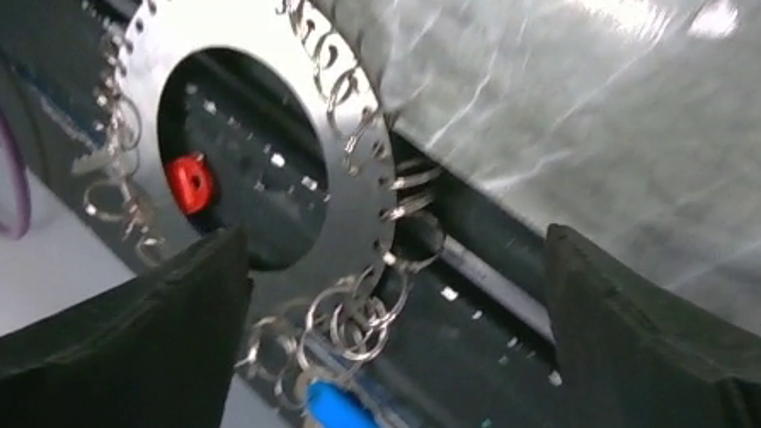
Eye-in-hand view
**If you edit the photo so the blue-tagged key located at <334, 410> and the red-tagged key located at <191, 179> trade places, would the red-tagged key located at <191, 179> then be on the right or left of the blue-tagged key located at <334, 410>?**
right

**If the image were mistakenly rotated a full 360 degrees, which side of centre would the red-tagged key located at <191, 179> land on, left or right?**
left

